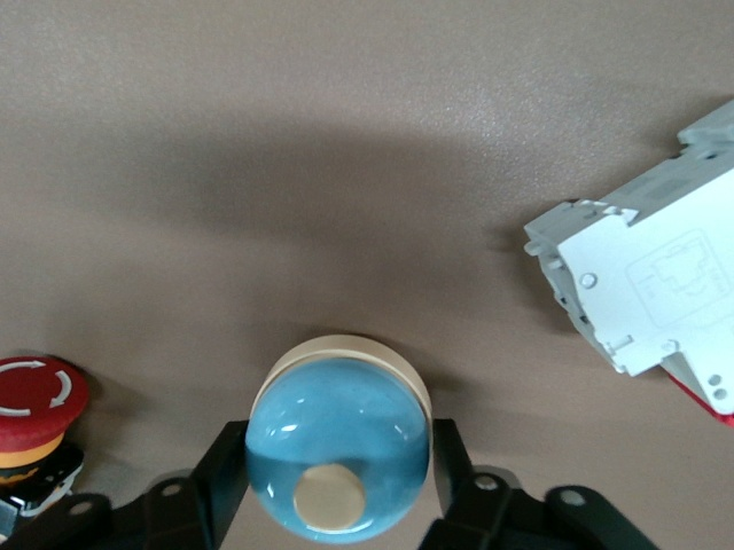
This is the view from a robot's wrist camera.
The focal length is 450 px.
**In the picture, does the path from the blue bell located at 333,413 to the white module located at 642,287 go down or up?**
up

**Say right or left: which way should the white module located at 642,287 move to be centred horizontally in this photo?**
left

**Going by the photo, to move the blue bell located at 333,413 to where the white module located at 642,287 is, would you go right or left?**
right

